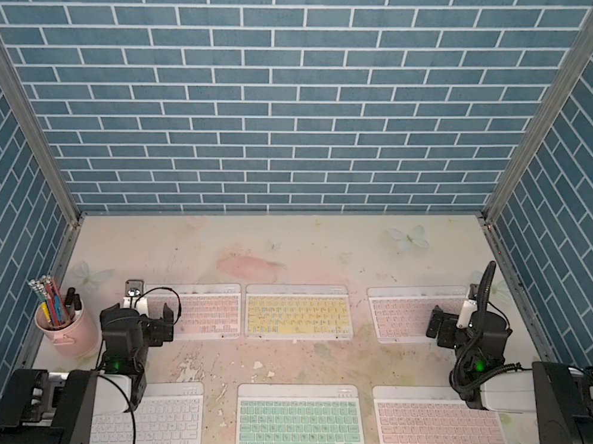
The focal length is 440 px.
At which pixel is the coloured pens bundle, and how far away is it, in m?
(58, 312), 0.883 m
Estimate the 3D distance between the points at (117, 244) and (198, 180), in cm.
27.6
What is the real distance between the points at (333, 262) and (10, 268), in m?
0.758
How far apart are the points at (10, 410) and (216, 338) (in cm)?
53.9
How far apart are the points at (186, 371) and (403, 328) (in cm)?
49.7
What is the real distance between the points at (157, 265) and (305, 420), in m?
0.529
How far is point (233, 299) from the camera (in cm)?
104.9
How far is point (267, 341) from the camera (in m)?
0.987
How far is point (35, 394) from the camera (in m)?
0.521
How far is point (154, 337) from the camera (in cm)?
86.8
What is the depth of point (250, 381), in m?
0.923
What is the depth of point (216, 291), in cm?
106.0
